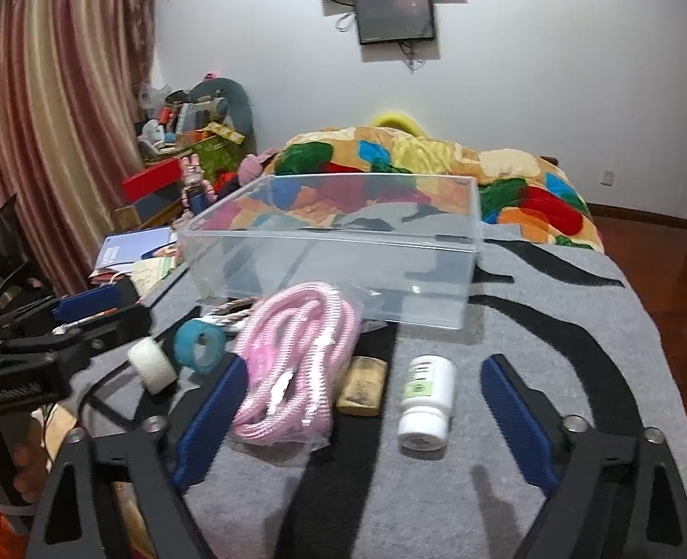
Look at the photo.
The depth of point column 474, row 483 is 12.5 centimeters.
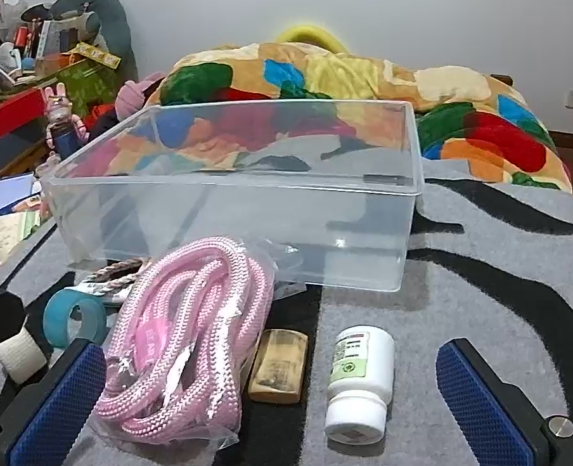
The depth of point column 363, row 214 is 20.2 centimeters.
